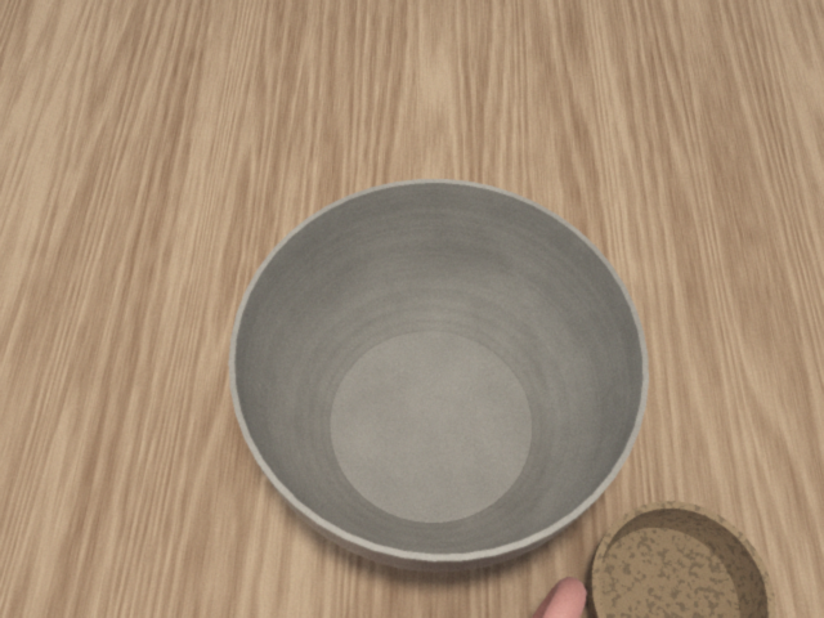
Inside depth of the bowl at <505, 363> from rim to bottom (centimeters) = 8
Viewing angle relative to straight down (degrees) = 28
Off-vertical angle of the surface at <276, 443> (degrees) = 21
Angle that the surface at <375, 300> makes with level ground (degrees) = 56
